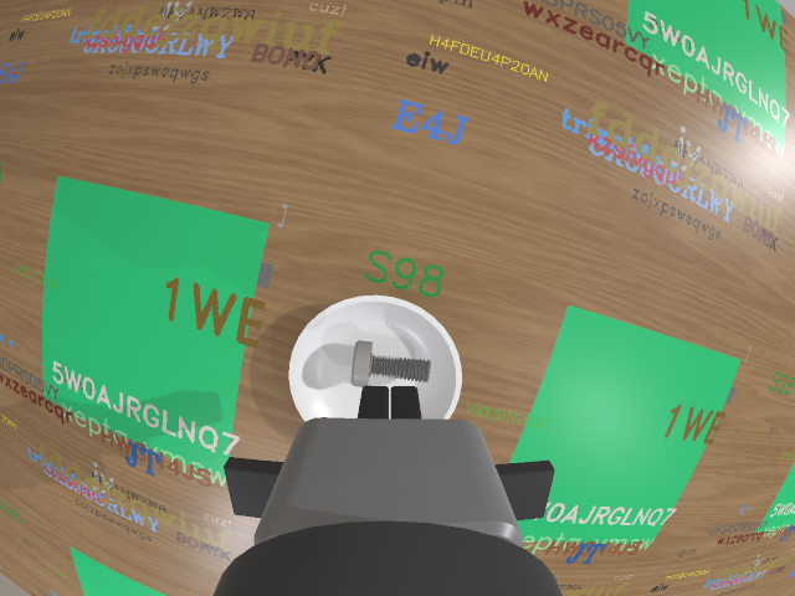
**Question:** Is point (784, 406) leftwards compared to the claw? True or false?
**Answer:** false

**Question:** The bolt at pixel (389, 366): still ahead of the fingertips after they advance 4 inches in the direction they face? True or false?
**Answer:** false

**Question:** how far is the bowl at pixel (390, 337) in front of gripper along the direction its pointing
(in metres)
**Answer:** Roughly 0.057 metres.

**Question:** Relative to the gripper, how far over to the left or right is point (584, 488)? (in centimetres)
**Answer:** 12.9 centimetres right to line up with point (584, 488).

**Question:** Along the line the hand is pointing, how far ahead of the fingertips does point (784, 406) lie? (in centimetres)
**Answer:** About 5.9 centimetres.

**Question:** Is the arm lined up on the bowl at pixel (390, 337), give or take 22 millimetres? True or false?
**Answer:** true

